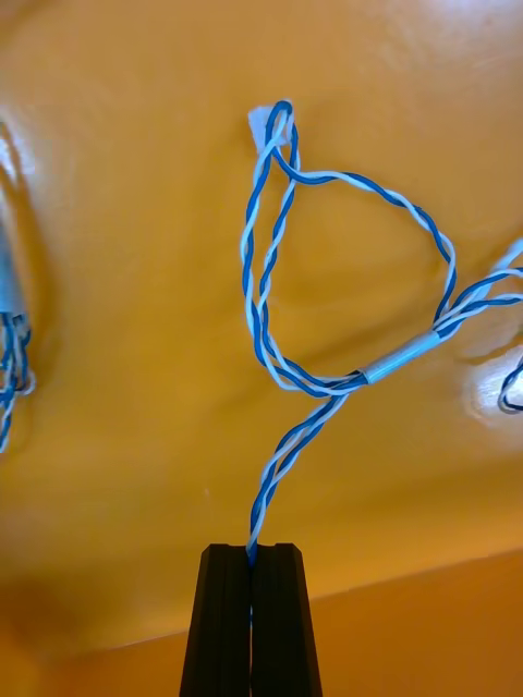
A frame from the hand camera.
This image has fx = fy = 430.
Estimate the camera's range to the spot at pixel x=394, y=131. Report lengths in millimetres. roughly 92 mm
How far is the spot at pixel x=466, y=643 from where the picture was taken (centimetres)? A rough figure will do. roughly 14 cm
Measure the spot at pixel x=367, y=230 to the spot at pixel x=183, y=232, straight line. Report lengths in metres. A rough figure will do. roughly 0.04 m
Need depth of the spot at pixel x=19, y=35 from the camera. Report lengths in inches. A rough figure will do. roughly 3 in
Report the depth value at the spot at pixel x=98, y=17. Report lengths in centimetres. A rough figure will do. roughly 8 cm
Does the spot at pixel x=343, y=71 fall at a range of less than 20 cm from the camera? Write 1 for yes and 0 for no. 1
